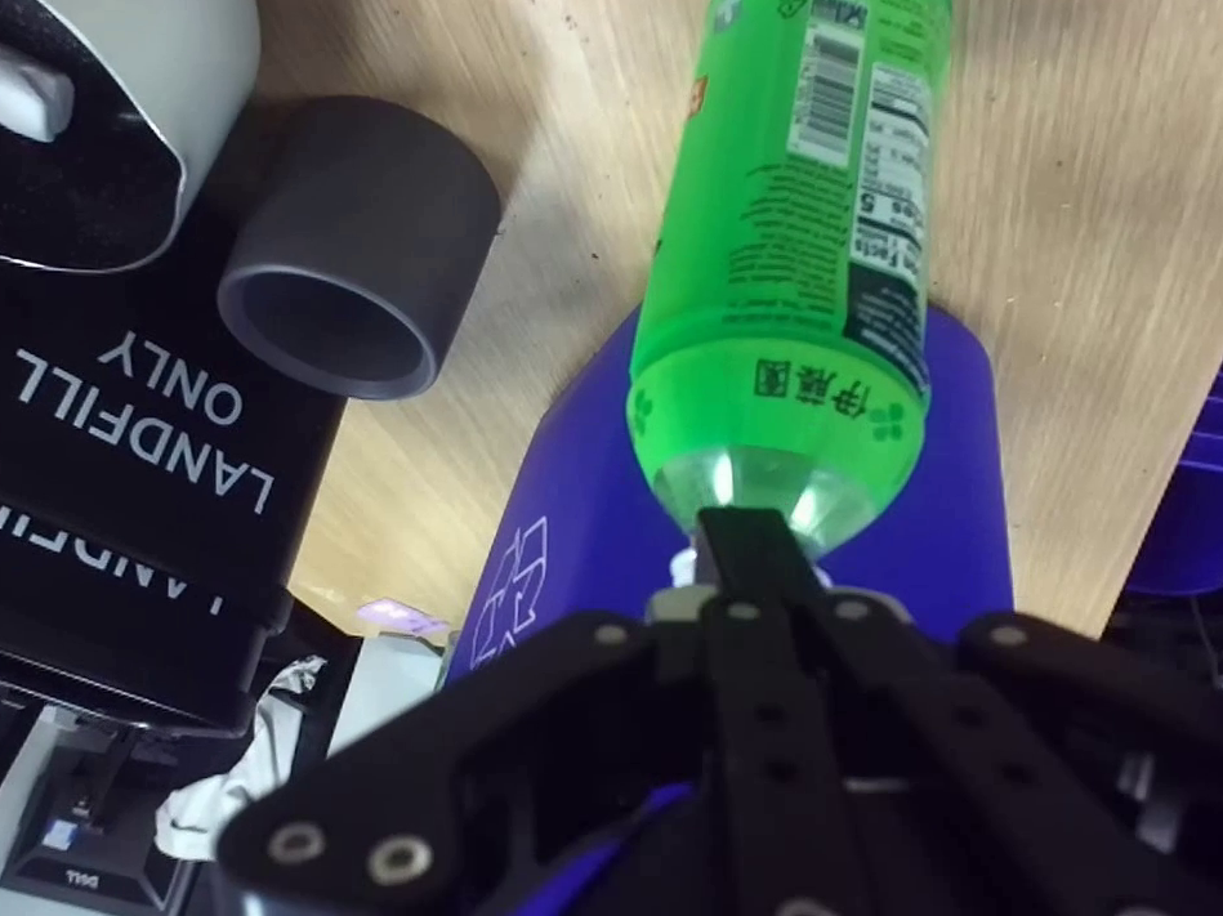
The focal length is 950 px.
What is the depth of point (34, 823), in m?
2.567
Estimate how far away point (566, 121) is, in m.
0.340
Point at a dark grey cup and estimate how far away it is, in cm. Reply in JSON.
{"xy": [365, 222], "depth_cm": 33.1}
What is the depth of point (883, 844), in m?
0.088
